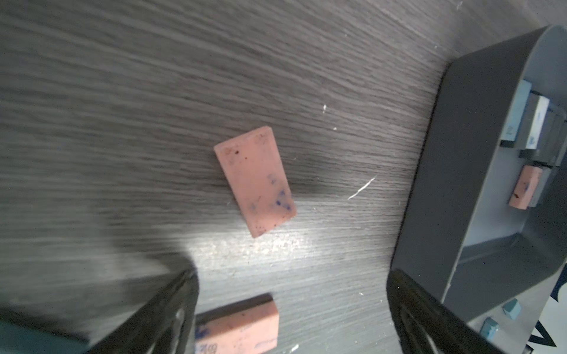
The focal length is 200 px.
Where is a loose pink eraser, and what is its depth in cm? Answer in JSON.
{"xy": [255, 180], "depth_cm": 8.8}
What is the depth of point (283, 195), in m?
0.10
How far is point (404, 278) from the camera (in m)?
0.09
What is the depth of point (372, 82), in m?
0.11
